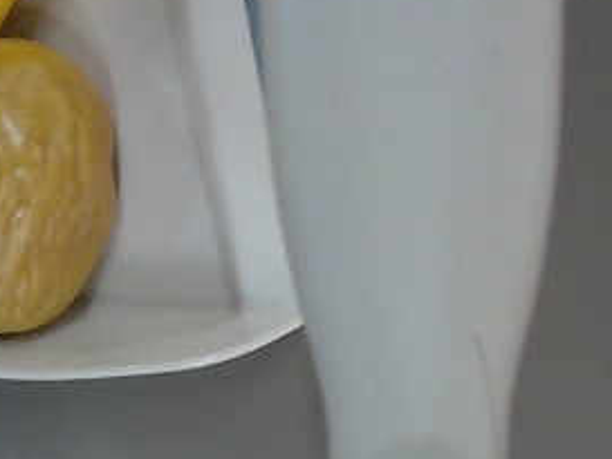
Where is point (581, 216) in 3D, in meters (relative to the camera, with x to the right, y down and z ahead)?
(0.078, -0.004, 0.293)

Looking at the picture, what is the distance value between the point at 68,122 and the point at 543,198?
0.211 meters

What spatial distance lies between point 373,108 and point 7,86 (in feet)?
0.698

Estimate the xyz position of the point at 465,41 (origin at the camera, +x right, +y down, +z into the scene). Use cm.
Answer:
(1.8, -2.1, 12.0)

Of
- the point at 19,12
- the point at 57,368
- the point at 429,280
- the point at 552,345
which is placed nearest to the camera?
the point at 429,280

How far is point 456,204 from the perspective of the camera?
0.393ft

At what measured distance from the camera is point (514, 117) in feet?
0.401

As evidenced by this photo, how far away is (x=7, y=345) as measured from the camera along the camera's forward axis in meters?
0.336

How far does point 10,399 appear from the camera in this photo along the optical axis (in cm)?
38.6

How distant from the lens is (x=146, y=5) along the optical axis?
12.95 inches

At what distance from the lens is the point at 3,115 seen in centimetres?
30.7

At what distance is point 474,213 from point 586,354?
0.635ft

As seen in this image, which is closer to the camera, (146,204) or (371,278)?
(371,278)

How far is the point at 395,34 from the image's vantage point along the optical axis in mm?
120

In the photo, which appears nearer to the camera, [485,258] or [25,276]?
[485,258]

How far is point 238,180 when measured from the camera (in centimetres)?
32.7

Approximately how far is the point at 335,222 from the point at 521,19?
32mm

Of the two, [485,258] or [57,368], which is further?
[57,368]

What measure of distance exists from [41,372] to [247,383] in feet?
0.220

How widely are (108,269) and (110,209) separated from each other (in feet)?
0.085

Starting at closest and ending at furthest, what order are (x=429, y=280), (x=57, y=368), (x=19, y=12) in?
1. (x=429, y=280)
2. (x=57, y=368)
3. (x=19, y=12)

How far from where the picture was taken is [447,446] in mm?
120

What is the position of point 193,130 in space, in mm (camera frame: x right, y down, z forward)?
(-35, -31, 330)
